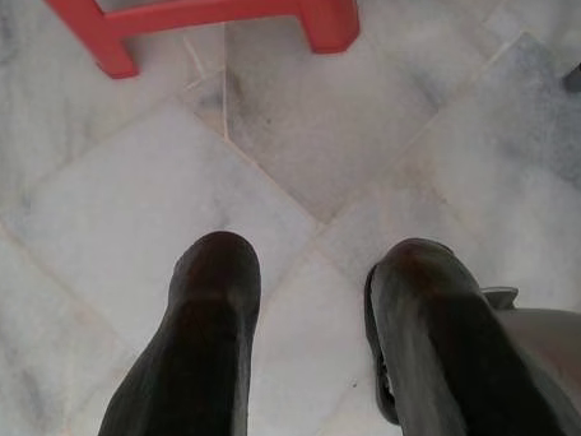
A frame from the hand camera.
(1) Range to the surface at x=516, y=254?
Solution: Roughly 625 mm
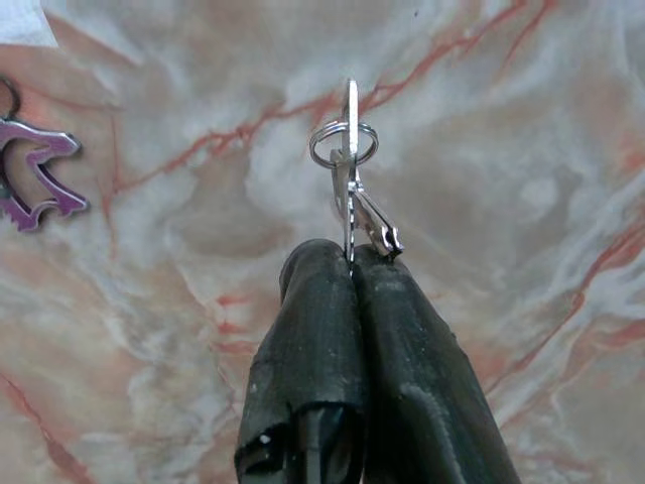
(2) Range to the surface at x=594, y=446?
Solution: Roughly 385 mm
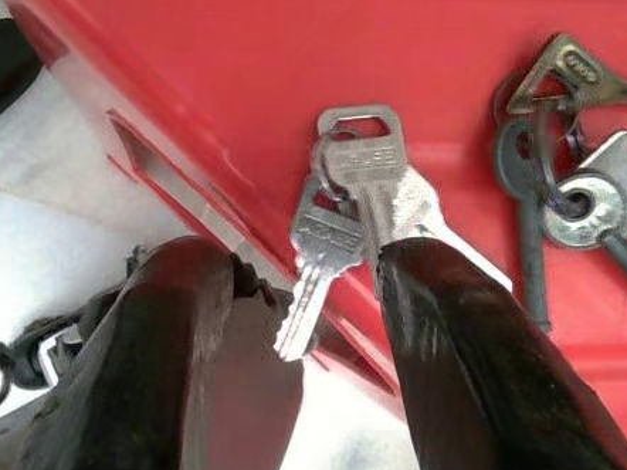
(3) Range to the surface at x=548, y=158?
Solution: Roughly 139 mm
